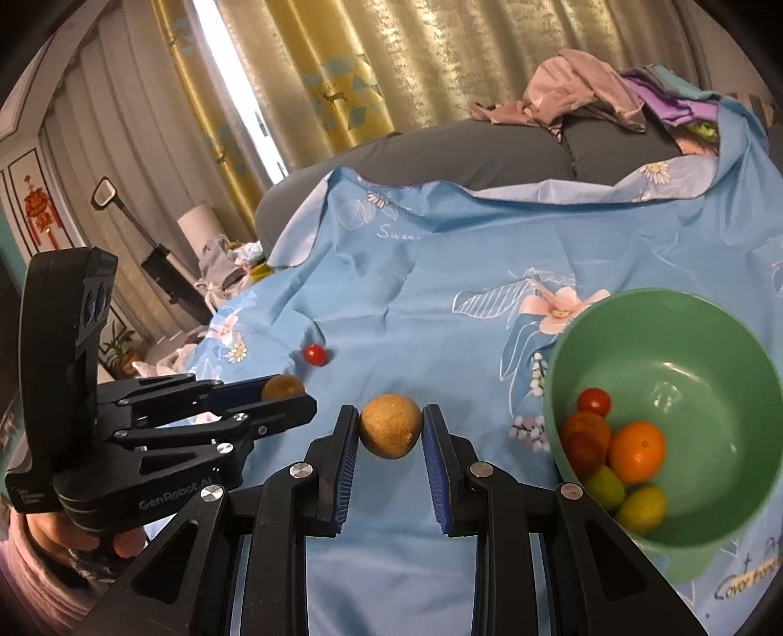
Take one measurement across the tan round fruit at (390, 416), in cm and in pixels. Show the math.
Real span ~ 2.5 cm
Endpoints: (390, 394), (390, 459)
Span in the image = 459 - 394 = 65 px
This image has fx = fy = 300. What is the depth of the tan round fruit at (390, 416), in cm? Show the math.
Distance = focal length * real span / span in the image = 300 * 2.5 / 65 = 11.5 cm
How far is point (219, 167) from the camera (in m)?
0.980
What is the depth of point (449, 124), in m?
0.542
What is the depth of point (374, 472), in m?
0.245
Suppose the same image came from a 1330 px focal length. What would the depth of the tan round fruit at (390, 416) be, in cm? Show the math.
Distance = focal length * real span / span in the image = 1330 * 2.5 / 65 = 51.2 cm
